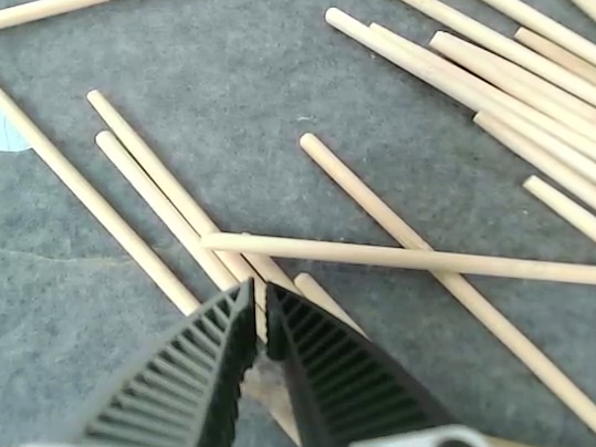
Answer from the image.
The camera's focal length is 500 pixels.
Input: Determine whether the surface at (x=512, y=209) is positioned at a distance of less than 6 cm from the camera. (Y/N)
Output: N
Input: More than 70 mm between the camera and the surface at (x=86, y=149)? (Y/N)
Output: Y
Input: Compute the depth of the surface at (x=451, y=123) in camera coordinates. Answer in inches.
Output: 6.4 in
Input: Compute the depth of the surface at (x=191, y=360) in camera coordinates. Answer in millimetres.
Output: 94 mm
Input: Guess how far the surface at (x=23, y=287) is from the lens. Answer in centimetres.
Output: 14.8 cm
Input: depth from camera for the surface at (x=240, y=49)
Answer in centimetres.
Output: 16.8 cm
